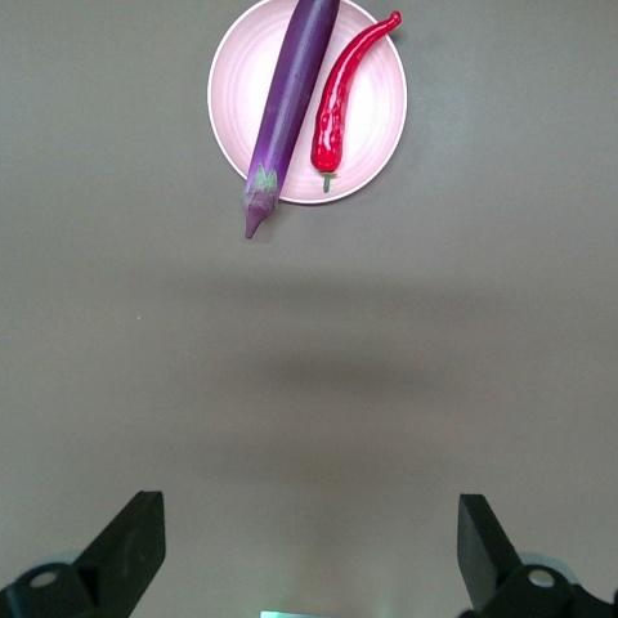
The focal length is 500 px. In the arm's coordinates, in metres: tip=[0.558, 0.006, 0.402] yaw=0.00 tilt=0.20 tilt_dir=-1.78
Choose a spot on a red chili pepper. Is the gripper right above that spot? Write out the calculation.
Red chili pepper: pixel (328, 138)
Going straight down, the gripper lands at: (350, 269)
Offset right in the picture: about -0.018 m
Offset up in the picture: about 0.138 m
Picture right, in the arm's axes = (cos(yaw), sin(yaw)) = (cos(0.00), sin(0.00)) = (1.000, 0.000)
Picture up, in the arm's axes = (-sin(yaw), cos(yaw)) = (0.000, 1.000)
Move = offset right * picture right + offset up * picture up = -0.018 * (1.000, 0.000) + 0.138 * (0.000, 1.000) = (-0.018, 0.138) m
Goal = tip + move = (0.558, 0.006) + (-0.018, 0.138) = (0.540, 0.144) m
Length of the move = sqrt((-0.018)^2 + 0.138^2) = 0.139 m
Lined up (within 0.02 m)? 0.139 >= 0.02, so no
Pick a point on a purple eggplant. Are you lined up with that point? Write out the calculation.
Purple eggplant: pixel (310, 26)
Going straight down, the gripper lands at: (350, 269)
Offset right in the picture: about -0.030 m
Offset up in the picture: about 0.235 m
Picture right, in the arm's axes = (cos(yaw), sin(yaw)) = (cos(0.00), sin(0.00)) = (1.000, 0.000)
Picture up, in the arm's axes = (-sin(yaw), cos(yaw)) = (0.000, 1.000)
Move = offset right * picture right + offset up * picture up = -0.030 * (1.000, 0.000) + 0.235 * (0.000, 1.000) = (-0.030, 0.235) m
Goal = tip + move = (0.558, 0.006) + (-0.030, 0.235) = (0.528, 0.241) m
Length of the move = sqrt((-0.030)^2 + 0.235^2) = 0.237 m
Lined up (within 0.02 m)? 0.237 >= 0.02, so no
